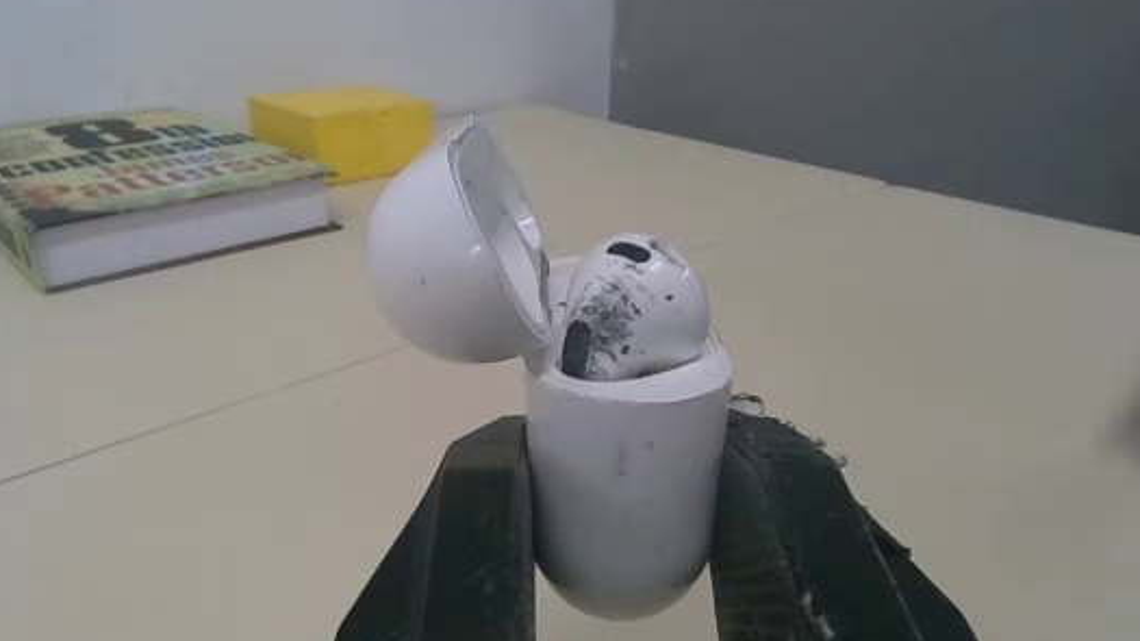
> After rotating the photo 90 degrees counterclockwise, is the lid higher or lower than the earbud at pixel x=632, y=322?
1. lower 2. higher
1. lower
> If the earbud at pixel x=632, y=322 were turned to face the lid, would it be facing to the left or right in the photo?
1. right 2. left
2. left
